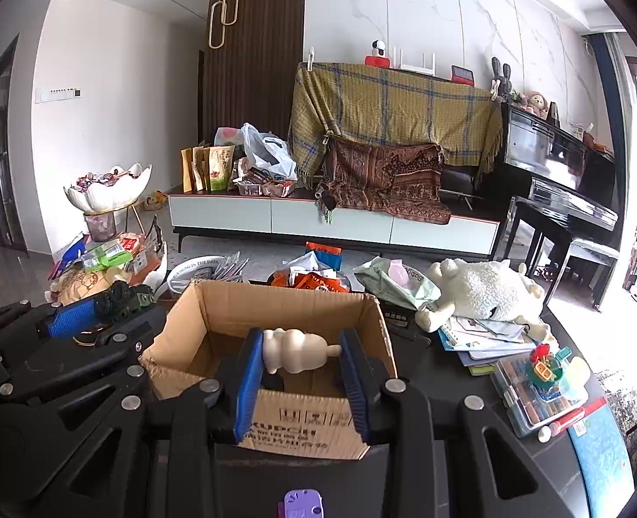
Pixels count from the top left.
| the point at (505, 144) depth estimate (m) | 1.209 |
| the point at (150, 291) depth estimate (m) | 0.140 |
| the point at (168, 235) depth estimate (m) | 1.797 |
| the point at (120, 235) depth estimate (m) | 0.454 |
| the point at (314, 357) depth estimate (m) | 0.111 |
| the point at (203, 335) depth estimate (m) | 0.325 |
| the point at (441, 58) camera depth (m) | 1.201 |
